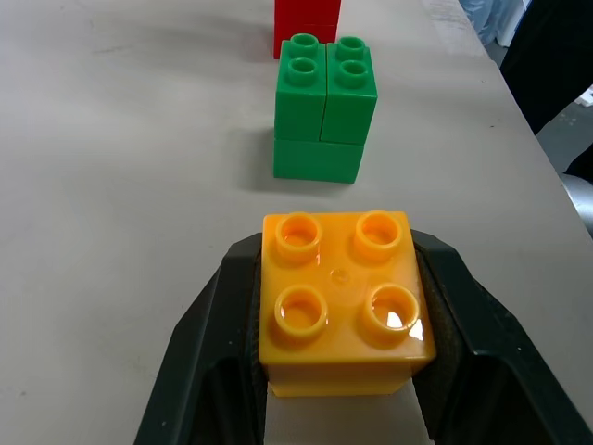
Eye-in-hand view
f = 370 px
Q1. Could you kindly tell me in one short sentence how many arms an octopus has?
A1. An octopus has eight arms.

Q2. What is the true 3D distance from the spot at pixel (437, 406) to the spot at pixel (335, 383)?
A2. approximately 1.9 centimeters

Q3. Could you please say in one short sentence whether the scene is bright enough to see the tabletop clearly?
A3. Yes, the scene is bright enough to see the tabletop clearly.

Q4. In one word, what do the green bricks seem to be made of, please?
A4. Plastic

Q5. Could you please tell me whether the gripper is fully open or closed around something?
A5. The gripper is closed around a block.

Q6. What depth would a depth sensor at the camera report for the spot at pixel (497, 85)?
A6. approximately 18.1 centimeters

